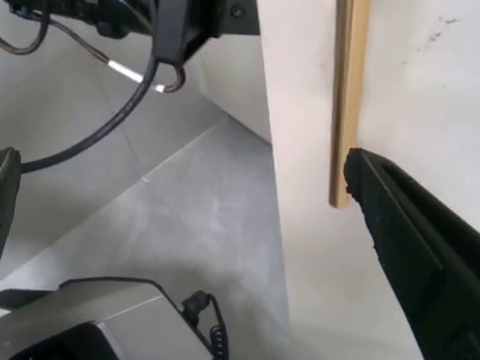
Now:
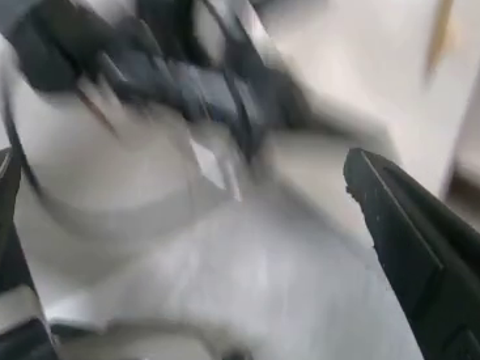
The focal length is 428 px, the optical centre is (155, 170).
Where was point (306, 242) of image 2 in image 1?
[261, 171]
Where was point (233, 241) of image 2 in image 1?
[185, 180]
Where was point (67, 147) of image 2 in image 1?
out of view
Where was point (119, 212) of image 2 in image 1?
[56, 167]
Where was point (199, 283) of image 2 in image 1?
[153, 230]
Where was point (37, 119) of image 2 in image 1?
out of view
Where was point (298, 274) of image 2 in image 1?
[255, 206]
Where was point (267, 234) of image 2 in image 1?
[220, 168]
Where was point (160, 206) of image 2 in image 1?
[101, 154]
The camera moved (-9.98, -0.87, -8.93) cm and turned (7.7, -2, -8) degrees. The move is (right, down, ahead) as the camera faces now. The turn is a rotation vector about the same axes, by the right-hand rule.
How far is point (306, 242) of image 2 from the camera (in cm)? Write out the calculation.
Same point in image 1: (261, 171)
Lens distortion: small
Corrected for the turn = (261, 171) rotated by (-7.7, 2, 8) degrees = (273, 245)
Disparity in x = 273 - 306 = -33 px
Pixels from centre = 273 - 155 = 118 px
Depth = (focal length × move right - pixels from centre × move ahead) / disparity = (428 × (-9.98) - 118 × (-8.93)) / (-33) = (-4271.44 - (-1053.74)) / (-33) = -3217.7 / (-33) = 97.5 cm
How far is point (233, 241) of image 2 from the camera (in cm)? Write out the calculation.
Same point in image 1: (185, 180)
Lens distortion: small
Corrected for the turn = (185, 180) rotated by (-7.7, 2, 8) degrees = (195, 243)
Disparity in x = 195 - 233 = -38 px
Pixels from centre = 195 - 155 = 40 px
Depth = (focal length × move right - pixels from centre × move ahead) / disparity = (428 × (-9.98) - 40 × (-8.93)) / (-38) = (-4271.44 - (-357.2)) / (-38) = -3914.24 / (-38) = 103.0 cm
